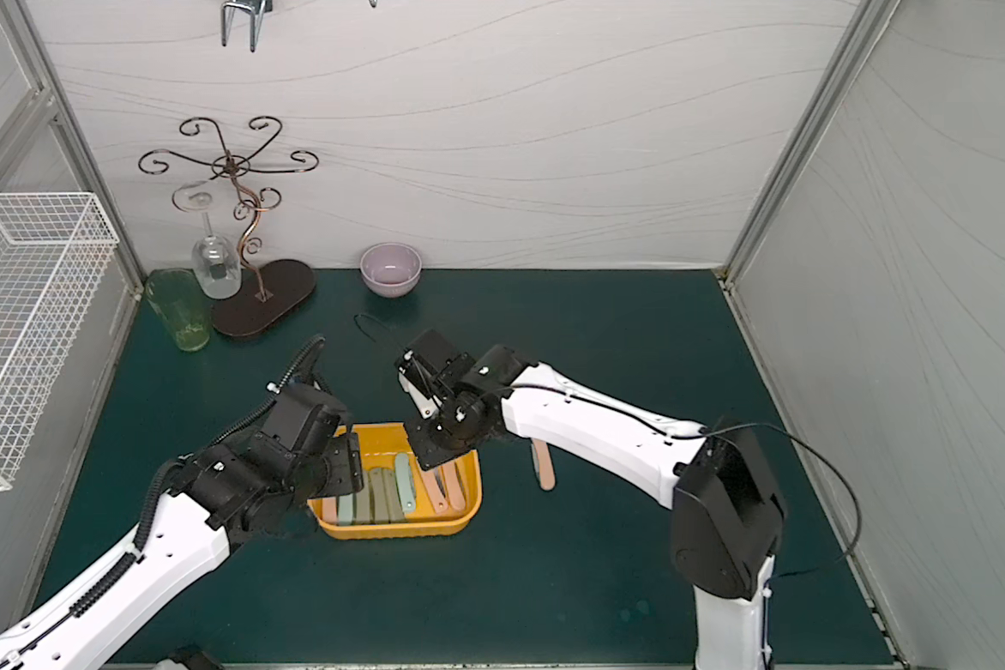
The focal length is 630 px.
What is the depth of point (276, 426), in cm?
58.7
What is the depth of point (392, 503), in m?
0.916
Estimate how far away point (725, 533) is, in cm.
48.0
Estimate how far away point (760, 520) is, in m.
0.520
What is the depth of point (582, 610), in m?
0.840
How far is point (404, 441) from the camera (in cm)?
79.1
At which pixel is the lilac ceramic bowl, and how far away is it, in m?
(388, 271), 1.208 m
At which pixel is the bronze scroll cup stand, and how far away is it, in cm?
(267, 299), 117.9 cm
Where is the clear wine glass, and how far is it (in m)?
(224, 279), 0.943 m
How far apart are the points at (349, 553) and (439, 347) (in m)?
0.376
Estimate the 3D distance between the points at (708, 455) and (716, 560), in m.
0.085
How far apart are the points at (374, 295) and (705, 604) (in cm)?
76.0
